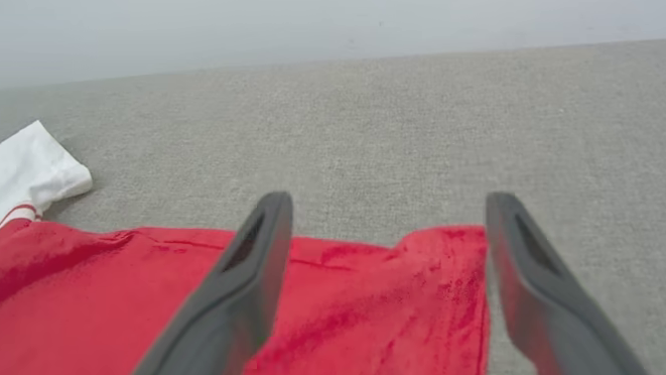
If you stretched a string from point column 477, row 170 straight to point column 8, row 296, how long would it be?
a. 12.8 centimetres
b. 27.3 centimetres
b
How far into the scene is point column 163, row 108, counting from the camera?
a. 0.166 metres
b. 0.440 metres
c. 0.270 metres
b
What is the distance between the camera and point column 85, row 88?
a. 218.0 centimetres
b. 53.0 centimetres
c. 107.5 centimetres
b
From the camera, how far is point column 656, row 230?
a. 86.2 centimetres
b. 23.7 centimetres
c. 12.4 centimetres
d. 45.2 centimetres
b
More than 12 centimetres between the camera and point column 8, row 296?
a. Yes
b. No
a
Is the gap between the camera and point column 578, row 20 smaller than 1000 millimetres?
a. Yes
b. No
a
